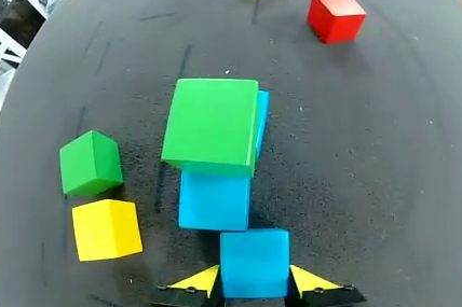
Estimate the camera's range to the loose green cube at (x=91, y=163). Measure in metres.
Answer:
I'd estimate 0.100 metres.
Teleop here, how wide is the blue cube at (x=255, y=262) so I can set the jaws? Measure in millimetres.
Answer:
The blue cube at (x=255, y=262): about 31 millimetres.
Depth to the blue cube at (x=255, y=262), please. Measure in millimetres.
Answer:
About 98 millimetres.
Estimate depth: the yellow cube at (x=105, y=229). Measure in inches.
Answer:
Depth: 3.8 inches.
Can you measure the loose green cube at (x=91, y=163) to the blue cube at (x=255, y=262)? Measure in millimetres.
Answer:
approx 101 millimetres
